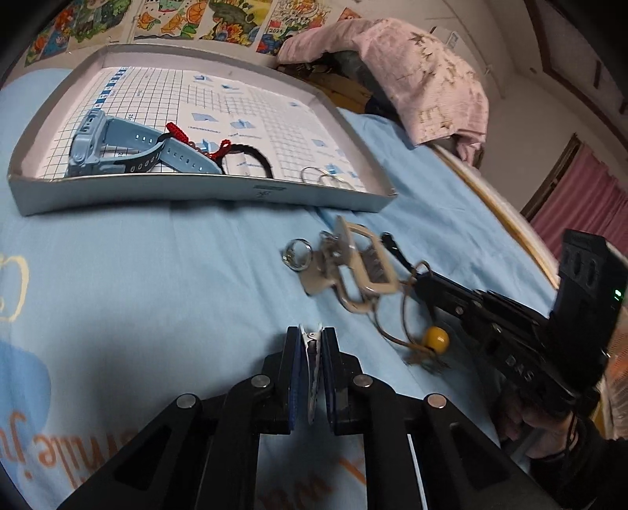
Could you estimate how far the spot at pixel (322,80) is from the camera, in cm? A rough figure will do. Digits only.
69
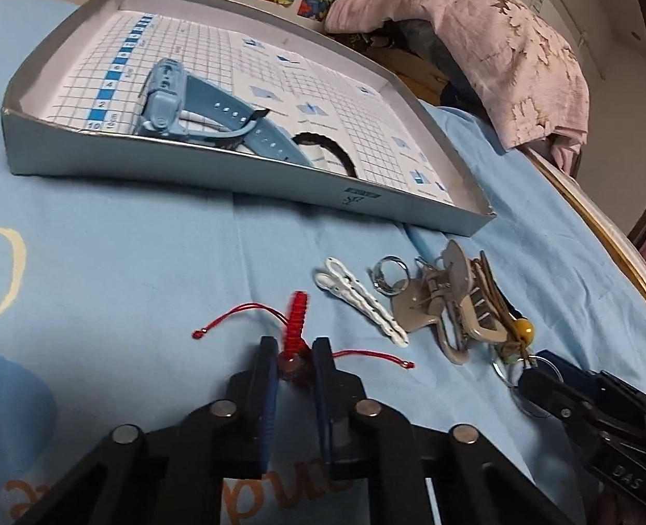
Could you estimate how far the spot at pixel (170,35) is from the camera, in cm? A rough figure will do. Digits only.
20
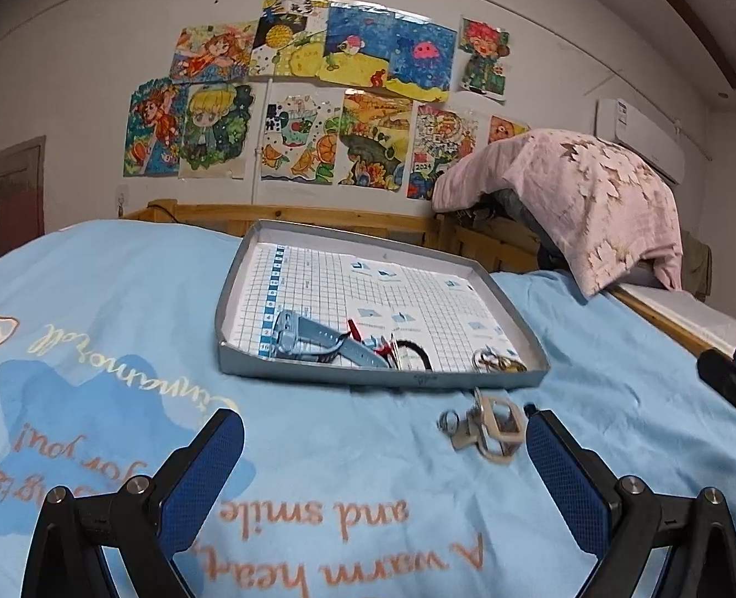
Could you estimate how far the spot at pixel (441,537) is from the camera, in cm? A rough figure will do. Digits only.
16
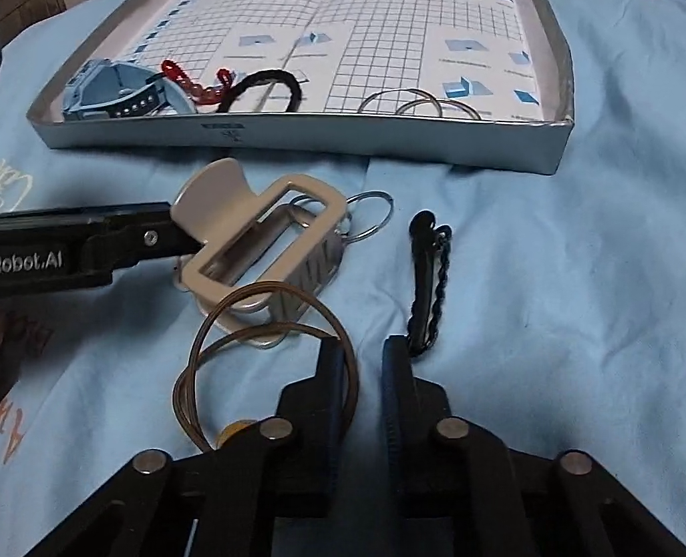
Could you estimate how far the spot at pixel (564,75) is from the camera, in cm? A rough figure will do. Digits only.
17
